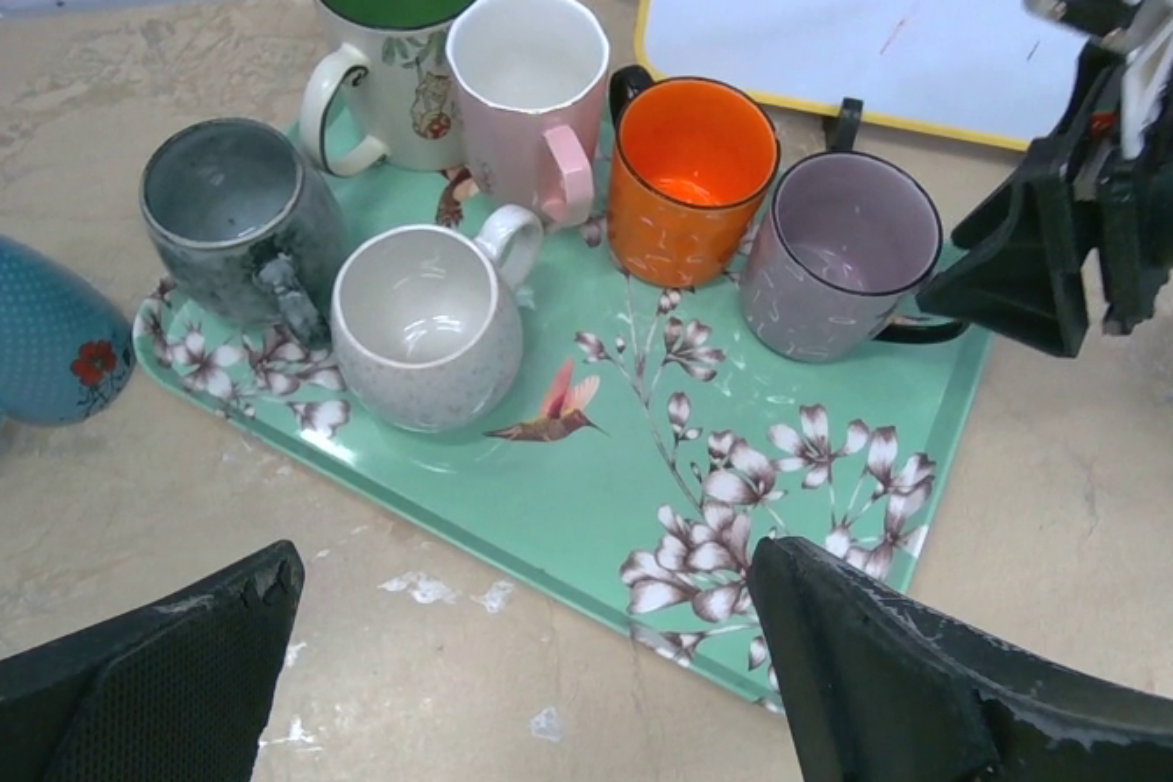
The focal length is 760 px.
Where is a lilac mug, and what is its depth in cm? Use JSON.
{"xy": [847, 244], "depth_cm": 44.2}
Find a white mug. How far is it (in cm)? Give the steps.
Location: (425, 314)
Opposite edges: (408, 428), (444, 228)
Size in pixels = sqrt((444 - 408)^2 + (428 - 228)^2) = 203 px
Real size: about 10.0 cm
Distance from the camera = focal length * real size / size in pixels = 760 * 10.0 / 203 = 37.4 cm
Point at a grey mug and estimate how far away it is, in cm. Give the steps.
Location: (248, 232)
Opposite edges: (219, 316), (272, 129)
Size in pixels = sqrt((272 - 219)^2 + (316 - 129)^2) = 194 px
Real size: about 10.0 cm
Distance from the camera = focal length * real size / size in pixels = 760 * 10.0 / 194 = 39.2 cm
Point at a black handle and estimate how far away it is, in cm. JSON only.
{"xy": [630, 79], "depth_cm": 42.7}
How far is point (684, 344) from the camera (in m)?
0.449
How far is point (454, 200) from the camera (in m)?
0.476
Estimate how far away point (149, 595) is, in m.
0.387
